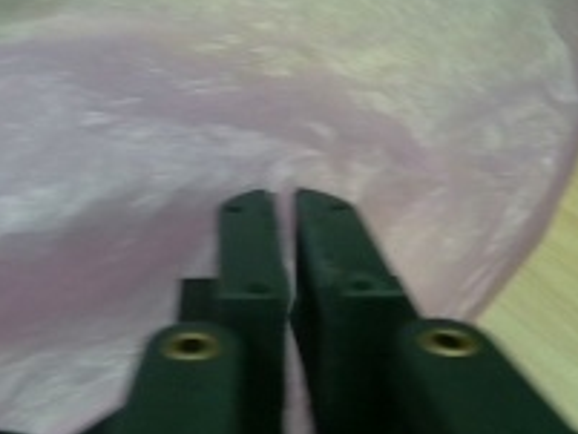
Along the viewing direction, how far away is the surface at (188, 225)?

0.175m

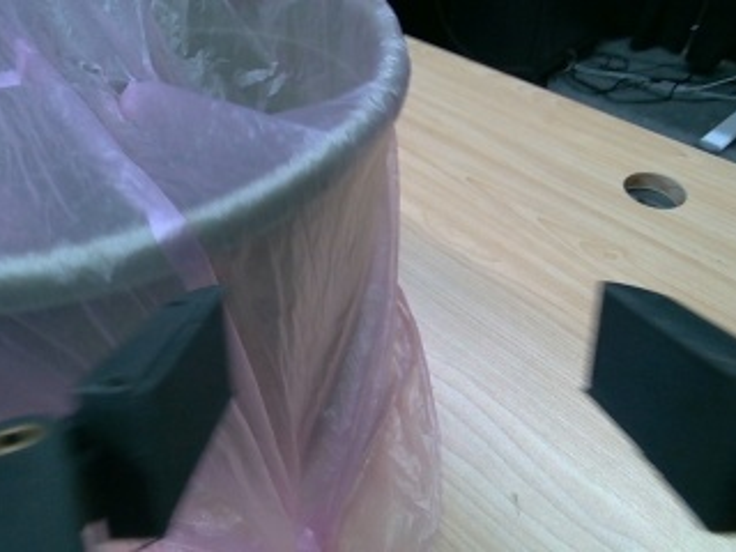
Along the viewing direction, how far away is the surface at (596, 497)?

0.258m

